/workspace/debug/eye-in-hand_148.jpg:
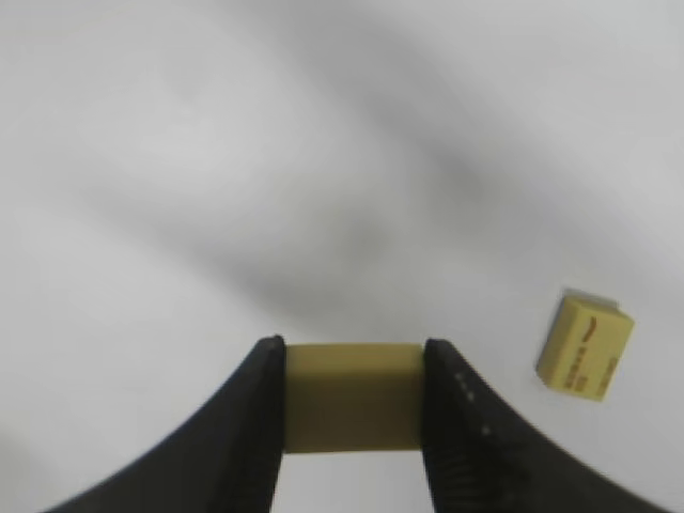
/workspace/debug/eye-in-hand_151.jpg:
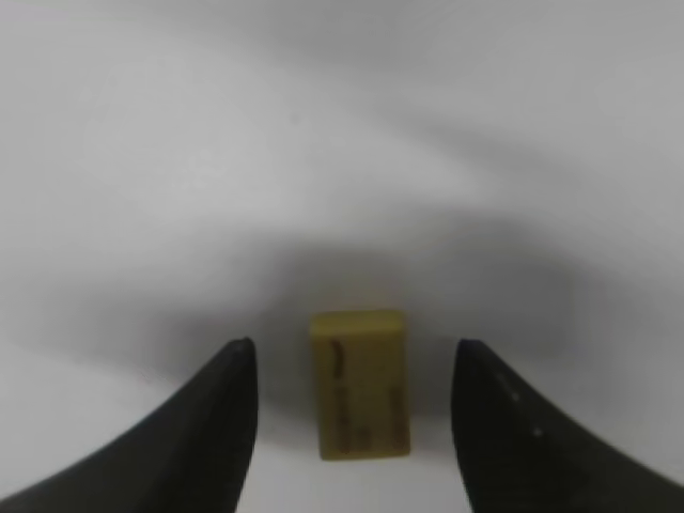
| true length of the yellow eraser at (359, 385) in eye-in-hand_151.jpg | 3 cm |
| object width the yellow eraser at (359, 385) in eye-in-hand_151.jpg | 2 cm |
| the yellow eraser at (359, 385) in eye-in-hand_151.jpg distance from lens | 12 cm |
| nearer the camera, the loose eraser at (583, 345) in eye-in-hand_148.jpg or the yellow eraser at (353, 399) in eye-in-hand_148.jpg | the yellow eraser |
